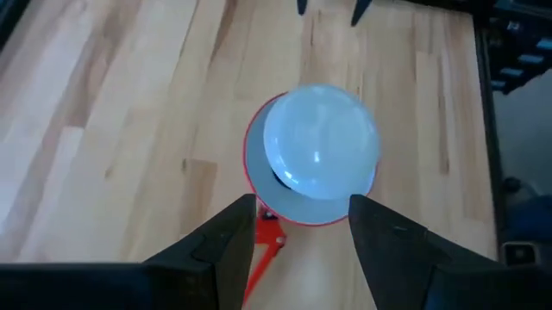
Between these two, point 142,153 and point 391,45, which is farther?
point 391,45

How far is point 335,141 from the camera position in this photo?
215 millimetres

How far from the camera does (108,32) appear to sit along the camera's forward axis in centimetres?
42.2

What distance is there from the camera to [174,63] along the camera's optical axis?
16.37 inches

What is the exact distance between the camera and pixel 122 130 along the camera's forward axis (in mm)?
377

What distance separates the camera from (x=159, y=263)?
2.21 inches

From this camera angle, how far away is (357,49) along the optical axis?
1.496 feet

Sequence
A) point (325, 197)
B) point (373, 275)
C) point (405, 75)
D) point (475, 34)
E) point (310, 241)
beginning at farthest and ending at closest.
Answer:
point (475, 34) → point (405, 75) → point (310, 241) → point (325, 197) → point (373, 275)

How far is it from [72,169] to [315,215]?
0.320 metres

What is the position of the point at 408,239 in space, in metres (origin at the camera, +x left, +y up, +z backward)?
(-0.032, -0.020, -0.068)

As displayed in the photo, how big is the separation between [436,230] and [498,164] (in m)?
0.150

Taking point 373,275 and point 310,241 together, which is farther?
point 310,241

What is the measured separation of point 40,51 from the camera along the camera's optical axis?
402 mm

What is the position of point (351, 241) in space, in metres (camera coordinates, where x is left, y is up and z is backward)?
(-0.094, -0.108, -0.360)

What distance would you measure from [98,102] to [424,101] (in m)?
0.483

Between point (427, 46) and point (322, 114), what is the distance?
370mm

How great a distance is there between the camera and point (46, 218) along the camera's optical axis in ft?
1.096
